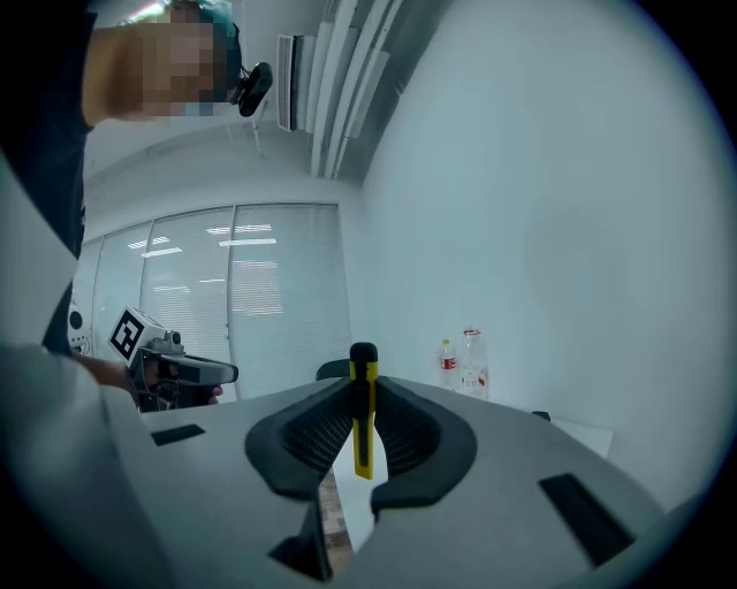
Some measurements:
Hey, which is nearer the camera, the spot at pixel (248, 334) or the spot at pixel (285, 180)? the spot at pixel (248, 334)
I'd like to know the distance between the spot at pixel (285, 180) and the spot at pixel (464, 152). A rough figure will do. I get 193 cm.
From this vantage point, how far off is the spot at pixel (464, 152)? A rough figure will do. About 56 cm.
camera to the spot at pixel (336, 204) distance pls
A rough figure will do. Looks like 183 cm.
